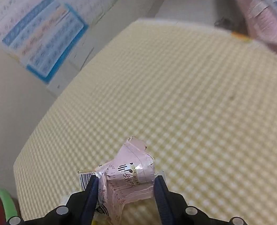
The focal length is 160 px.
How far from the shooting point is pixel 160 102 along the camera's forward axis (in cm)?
23.5

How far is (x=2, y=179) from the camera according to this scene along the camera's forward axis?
0.422 metres

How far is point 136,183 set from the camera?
0.390 ft

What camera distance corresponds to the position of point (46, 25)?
1.844 ft

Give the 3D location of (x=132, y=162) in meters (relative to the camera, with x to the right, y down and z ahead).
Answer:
(-0.005, 0.038, 0.120)

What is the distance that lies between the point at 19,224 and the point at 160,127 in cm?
19.0

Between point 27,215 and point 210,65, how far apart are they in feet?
1.477

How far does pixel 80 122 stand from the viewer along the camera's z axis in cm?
28.9

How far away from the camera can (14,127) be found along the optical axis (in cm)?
48.8

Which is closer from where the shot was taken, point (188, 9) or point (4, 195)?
point (4, 195)

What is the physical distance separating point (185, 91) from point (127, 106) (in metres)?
0.095

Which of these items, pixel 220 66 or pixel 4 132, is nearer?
pixel 220 66

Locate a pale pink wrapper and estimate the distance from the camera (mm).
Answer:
(129, 176), 116 mm

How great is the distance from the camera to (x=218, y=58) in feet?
0.763

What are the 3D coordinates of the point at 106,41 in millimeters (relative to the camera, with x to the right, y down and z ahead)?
(-181, -431, 896)

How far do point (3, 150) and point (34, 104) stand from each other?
23.1 centimetres

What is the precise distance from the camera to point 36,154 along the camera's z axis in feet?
1.015

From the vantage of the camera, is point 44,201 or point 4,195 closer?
point 44,201
